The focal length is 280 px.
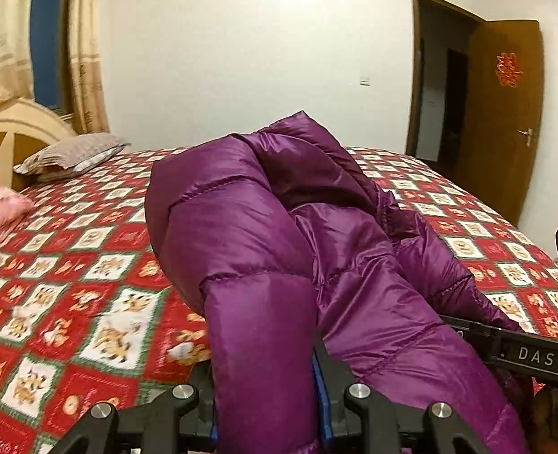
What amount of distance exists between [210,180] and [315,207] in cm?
7.1

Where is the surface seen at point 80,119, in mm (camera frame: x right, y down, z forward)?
(-1237, -740, 1350)

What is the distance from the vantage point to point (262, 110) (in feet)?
6.68

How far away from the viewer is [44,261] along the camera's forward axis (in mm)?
410

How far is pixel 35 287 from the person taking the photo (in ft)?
1.10

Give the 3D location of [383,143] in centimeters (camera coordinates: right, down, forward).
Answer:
(89.8, -74.2, 222.5)

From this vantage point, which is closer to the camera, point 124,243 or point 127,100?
point 124,243

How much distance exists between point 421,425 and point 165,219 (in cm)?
13.3

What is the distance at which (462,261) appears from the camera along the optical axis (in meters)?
0.44

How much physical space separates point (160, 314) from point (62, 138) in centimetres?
157.0

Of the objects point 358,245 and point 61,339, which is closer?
point 358,245

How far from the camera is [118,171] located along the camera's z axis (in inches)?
39.21

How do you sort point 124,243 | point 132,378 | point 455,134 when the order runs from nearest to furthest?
point 132,378 → point 124,243 → point 455,134

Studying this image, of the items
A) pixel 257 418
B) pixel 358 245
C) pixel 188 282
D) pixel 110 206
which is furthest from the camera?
pixel 110 206

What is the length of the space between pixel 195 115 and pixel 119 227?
1.75 metres

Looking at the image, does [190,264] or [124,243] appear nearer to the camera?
[190,264]

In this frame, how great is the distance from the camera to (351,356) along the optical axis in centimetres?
11.2

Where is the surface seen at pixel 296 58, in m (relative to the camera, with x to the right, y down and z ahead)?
(0.143, -1.322, 1.877)

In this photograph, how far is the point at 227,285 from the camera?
3.55 inches

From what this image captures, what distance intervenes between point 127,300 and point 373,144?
2296 mm

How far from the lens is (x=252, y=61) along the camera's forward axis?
186.0 cm

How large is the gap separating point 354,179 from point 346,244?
66 mm

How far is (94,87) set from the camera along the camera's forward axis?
1376 millimetres
